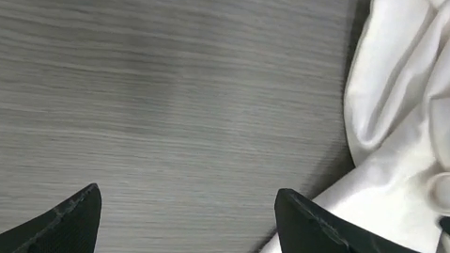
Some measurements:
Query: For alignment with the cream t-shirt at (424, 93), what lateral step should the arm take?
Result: It comes to 157 mm right.
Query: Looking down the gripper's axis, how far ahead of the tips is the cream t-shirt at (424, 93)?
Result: The cream t-shirt at (424, 93): 106 mm.
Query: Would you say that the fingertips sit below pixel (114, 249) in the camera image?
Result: No.
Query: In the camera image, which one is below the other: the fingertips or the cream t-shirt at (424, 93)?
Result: In the camera image, the fingertips are below the cream t-shirt at (424, 93).
